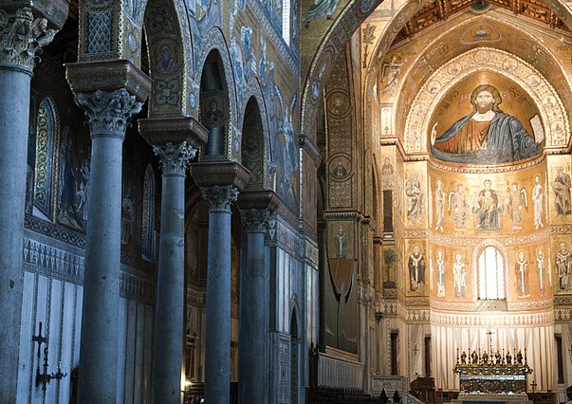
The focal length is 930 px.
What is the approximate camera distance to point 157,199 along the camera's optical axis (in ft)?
87.8

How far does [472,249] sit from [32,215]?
3031 cm

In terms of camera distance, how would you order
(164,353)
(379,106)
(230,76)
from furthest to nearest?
(379,106) → (230,76) → (164,353)

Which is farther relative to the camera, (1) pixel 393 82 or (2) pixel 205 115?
(1) pixel 393 82

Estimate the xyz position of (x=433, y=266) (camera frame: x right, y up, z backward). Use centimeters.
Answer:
(711, -310, -4480)

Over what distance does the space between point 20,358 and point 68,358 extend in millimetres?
2305

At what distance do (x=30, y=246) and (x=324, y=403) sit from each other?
1135 centimetres

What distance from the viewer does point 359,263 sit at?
114 feet

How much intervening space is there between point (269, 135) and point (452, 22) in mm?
20534

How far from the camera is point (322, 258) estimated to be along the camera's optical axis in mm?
33768

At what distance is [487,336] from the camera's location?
4428cm

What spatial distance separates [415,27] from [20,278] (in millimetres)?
32601

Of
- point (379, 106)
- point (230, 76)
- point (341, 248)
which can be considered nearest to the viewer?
point (230, 76)

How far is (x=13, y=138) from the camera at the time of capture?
1081cm

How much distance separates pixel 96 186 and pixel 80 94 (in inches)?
57.3

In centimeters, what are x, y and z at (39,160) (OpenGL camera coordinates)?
(-545, 91, -2052)

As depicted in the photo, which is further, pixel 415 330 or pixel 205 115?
pixel 415 330

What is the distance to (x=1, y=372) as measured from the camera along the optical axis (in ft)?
33.7

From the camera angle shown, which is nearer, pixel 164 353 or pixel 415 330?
pixel 164 353

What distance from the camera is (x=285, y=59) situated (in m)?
25.5

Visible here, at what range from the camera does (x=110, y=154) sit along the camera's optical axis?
543 inches

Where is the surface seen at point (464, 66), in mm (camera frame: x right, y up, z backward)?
(8511, 6450, -44250)

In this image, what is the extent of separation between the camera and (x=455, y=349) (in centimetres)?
4419
